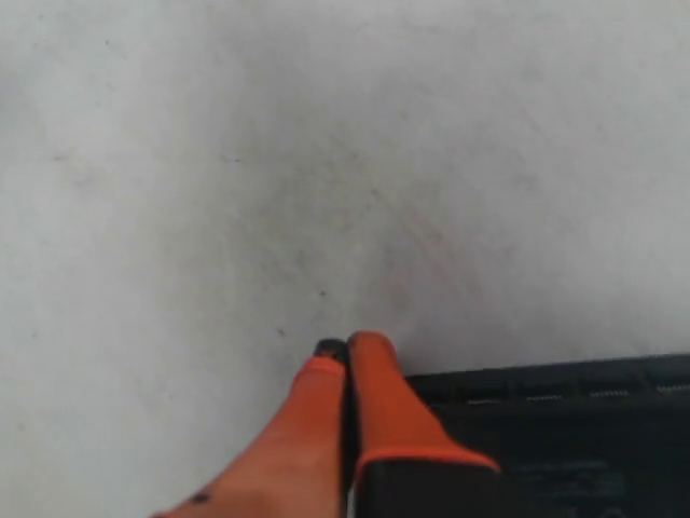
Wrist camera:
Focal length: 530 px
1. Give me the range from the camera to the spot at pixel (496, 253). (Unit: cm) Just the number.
12.7
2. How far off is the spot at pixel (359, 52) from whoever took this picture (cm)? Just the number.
12.8
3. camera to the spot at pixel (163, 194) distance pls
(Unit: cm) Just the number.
15.2
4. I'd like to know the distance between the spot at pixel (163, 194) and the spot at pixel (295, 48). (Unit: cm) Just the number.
5.6
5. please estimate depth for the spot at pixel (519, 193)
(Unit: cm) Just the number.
12.3
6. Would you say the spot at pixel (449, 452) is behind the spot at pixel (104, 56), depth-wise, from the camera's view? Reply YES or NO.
NO
